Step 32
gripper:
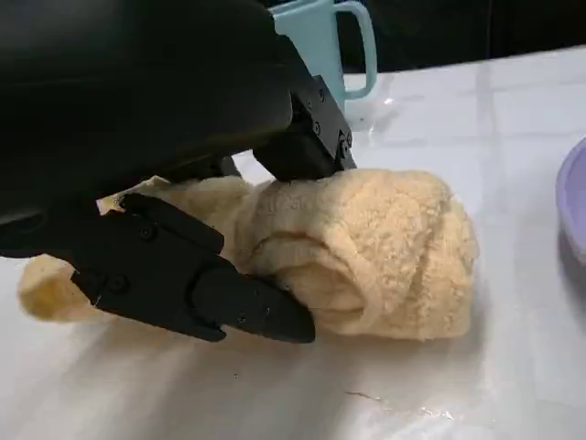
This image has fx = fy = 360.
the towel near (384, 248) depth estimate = 104 mm.
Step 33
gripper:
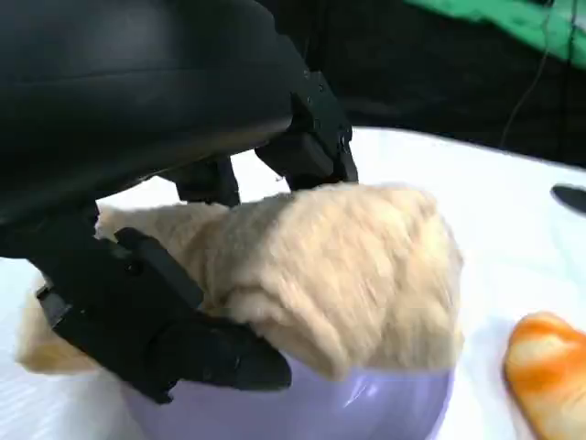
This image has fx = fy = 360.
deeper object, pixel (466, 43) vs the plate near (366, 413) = Pixel (466, 43).
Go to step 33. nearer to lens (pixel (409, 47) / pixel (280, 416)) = Pixel (280, 416).
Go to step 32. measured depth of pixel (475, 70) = 355 mm.
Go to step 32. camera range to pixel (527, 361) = 116 mm.
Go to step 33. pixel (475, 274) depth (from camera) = 298 mm.
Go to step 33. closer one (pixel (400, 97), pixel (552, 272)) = Pixel (552, 272).
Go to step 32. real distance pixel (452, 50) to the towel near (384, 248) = 731 mm.
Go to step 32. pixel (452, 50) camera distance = 691 mm.
